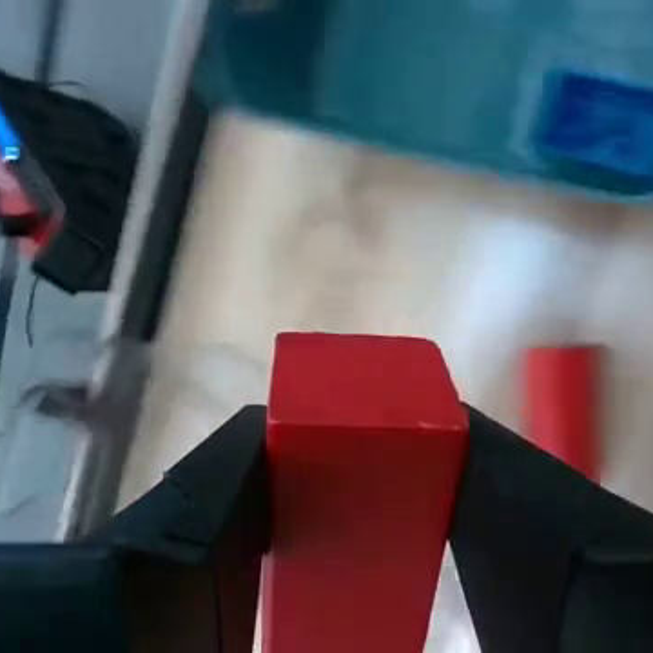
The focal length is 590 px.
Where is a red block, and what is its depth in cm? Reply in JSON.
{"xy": [363, 476], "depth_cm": 8.7}
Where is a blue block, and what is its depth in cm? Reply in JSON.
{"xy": [601, 124], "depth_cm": 23.3}
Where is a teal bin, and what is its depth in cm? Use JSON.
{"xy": [477, 82], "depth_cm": 27.4}
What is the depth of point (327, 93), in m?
0.31
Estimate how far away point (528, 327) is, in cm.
27.0
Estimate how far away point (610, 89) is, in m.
0.23
